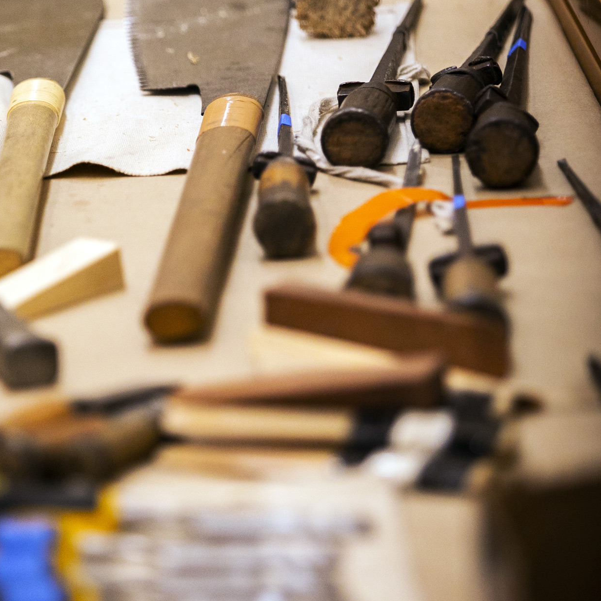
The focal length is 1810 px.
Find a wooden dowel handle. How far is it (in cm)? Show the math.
Pixel: (205, 223)
Edge pixels: (171, 340), (239, 96)
Span in pixels = sqrt((239 - 171)^2 + (340 - 96)^2) = 253 px
Real span ≈ 20.0 cm
Depth = focal length * real span / span in pixels = 1810 * 20.0 / 253 = 143.1 cm
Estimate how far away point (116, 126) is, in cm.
164.8
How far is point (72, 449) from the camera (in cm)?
121.2
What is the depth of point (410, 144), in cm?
158.9
